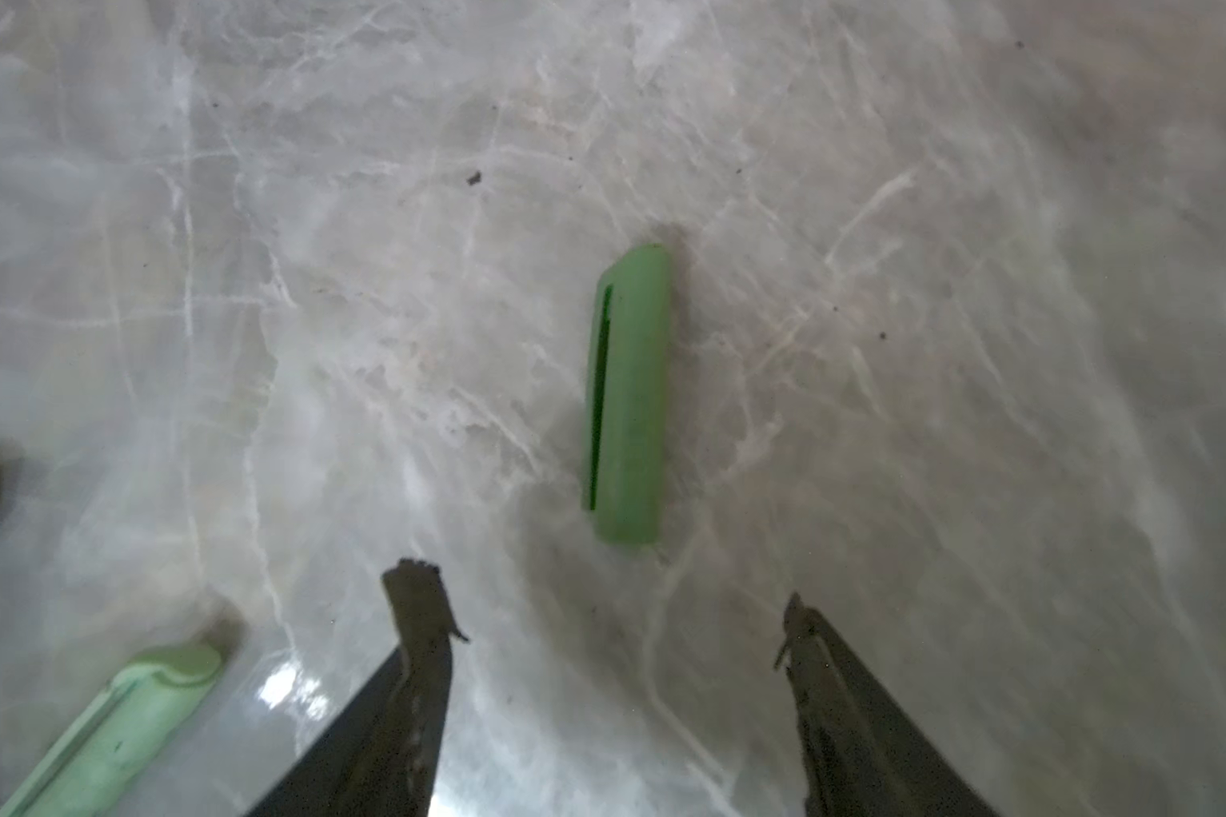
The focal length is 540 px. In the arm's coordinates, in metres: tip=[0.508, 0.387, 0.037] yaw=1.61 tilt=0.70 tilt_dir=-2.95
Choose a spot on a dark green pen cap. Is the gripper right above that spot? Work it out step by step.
Dark green pen cap: at (629, 398)
Going straight down, the gripper lands at: (621, 612)
Gap right in the picture: about 0.004 m
Gap up in the picture: about 0.041 m
Picture right, in the arm's axes = (cos(yaw), sin(yaw)) = (cos(1.61), sin(1.61)) = (-0.039, 0.999)
Picture up, in the arm's axes = (-sin(yaw), cos(yaw)) = (-0.999, -0.039)
Move = gap right * picture right + gap up * picture up = 0.004 * (-0.039, 0.999) + 0.041 * (-0.999, -0.039) = (-0.041, 0.002) m
New position = tip + move = (0.508, 0.387) + (-0.041, 0.002) = (0.467, 0.389) m
Length of the move = sqrt((-0.041)^2 + 0.002^2) = 0.041 m
Lined up (within 0.02 m)? 0.041 >= 0.02, so no
